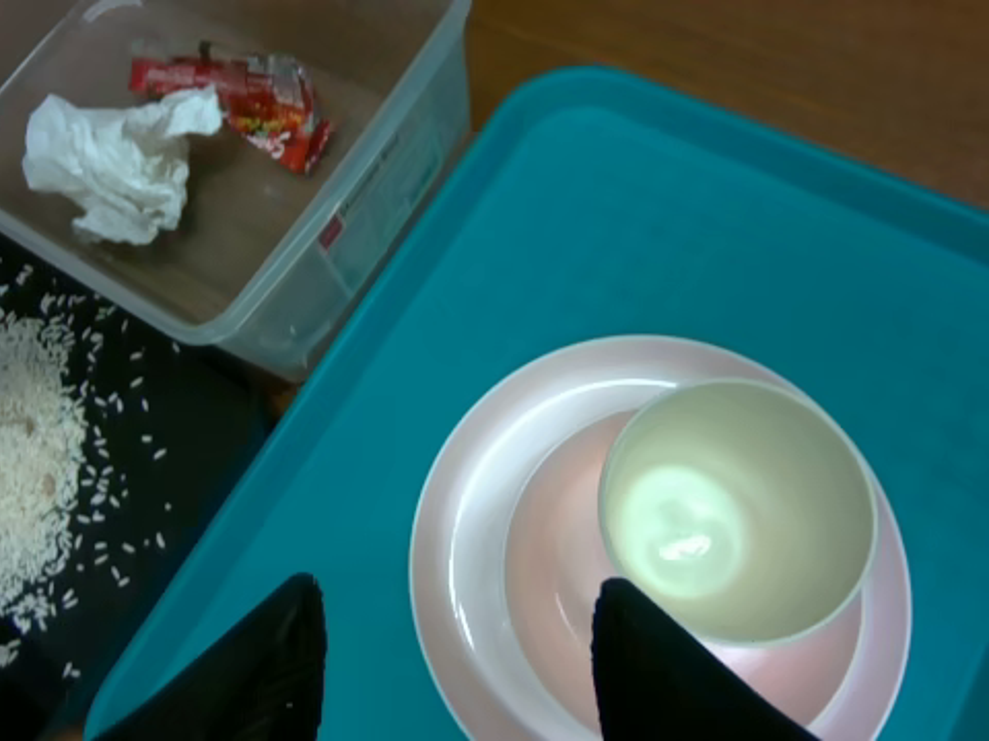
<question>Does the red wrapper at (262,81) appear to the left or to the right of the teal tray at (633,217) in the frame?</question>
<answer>left</answer>
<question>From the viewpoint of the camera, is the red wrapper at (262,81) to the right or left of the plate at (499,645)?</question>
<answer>left</answer>
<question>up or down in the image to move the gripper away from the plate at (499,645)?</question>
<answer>up</answer>
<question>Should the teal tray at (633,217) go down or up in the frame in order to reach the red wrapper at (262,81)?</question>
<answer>up</answer>
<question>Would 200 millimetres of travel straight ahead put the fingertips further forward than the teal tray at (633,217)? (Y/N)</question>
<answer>N</answer>
